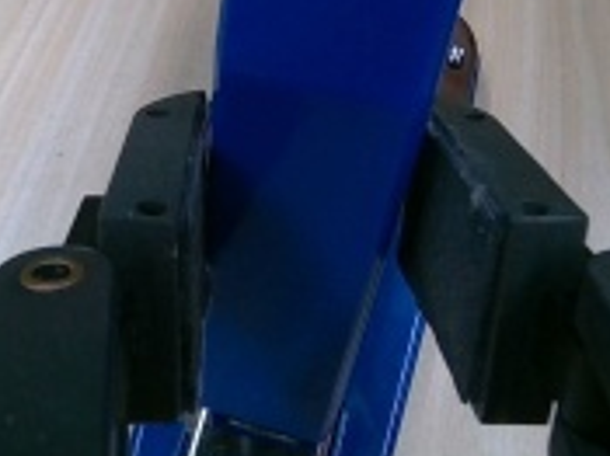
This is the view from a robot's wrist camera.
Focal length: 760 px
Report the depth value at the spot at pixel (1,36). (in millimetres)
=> 199
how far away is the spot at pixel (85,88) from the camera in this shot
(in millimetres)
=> 193
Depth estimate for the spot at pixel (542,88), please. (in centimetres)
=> 20
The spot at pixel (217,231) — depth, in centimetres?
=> 10
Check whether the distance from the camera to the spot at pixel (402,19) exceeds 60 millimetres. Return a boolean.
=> true
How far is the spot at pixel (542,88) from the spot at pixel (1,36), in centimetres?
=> 15
